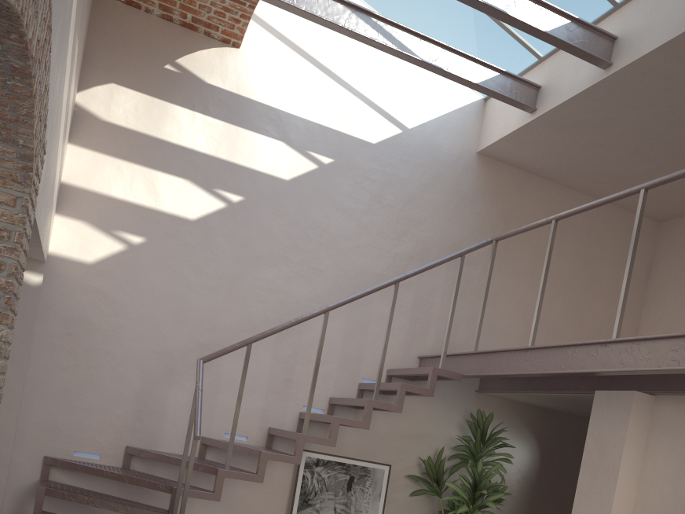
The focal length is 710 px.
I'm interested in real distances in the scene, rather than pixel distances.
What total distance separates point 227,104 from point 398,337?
2.46 meters

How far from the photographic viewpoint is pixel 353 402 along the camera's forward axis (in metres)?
5.83

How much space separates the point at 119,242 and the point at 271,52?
210 centimetres

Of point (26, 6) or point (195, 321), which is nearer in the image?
point (26, 6)

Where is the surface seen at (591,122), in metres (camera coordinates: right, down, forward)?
(2.05, -1.06, 6.32)

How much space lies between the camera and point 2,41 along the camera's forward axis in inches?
110

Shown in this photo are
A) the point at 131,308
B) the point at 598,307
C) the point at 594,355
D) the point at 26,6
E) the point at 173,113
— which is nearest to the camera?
the point at 26,6

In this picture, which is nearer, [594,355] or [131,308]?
[594,355]

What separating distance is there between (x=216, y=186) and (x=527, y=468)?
159 inches

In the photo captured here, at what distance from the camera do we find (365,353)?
6588 mm

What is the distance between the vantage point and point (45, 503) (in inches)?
213

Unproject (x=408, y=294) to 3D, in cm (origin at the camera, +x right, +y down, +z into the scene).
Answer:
(62, 35, 683)

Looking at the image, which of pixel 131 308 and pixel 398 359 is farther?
pixel 398 359

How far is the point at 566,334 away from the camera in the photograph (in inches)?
292

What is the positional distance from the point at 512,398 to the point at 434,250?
160 centimetres

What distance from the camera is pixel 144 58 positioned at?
6.34m

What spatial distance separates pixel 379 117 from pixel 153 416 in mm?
3359

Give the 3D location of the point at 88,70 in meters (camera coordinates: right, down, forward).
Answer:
(-1.97, -1.38, 6.16)

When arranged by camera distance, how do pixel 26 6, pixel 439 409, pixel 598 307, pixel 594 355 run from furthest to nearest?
pixel 598 307, pixel 439 409, pixel 594 355, pixel 26 6

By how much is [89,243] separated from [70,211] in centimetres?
27

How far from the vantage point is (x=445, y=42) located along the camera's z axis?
23.0 ft

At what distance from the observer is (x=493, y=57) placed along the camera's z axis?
6.88 metres

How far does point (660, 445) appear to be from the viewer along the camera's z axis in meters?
4.60
